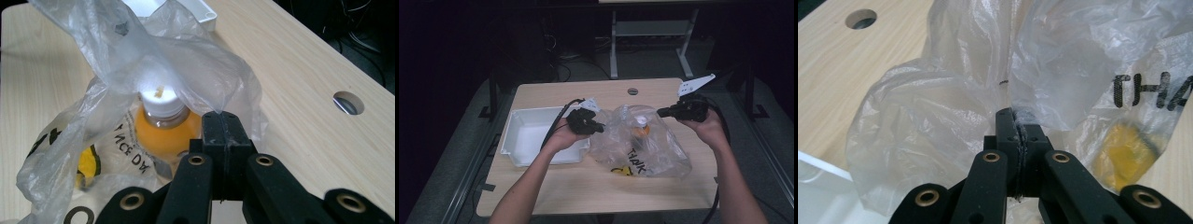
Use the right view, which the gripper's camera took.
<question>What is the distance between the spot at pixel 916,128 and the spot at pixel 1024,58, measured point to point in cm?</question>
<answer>10.0</answer>
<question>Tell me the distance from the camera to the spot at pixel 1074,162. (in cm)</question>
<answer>7.1</answer>
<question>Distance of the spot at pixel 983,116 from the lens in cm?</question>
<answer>16.1</answer>
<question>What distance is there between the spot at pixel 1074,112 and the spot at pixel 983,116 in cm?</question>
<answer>7.3</answer>
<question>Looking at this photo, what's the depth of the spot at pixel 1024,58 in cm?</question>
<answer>15.1</answer>
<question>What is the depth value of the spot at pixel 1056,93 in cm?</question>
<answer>15.5</answer>
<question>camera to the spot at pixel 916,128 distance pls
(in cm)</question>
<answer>15.9</answer>
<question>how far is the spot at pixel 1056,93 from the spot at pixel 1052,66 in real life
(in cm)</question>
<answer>2.1</answer>
